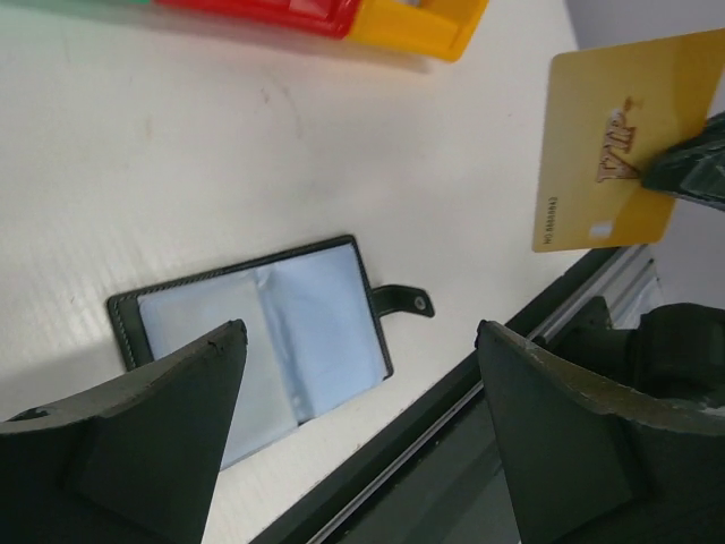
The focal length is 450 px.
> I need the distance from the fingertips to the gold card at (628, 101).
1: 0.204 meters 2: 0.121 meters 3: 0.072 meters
2: 0.121 meters
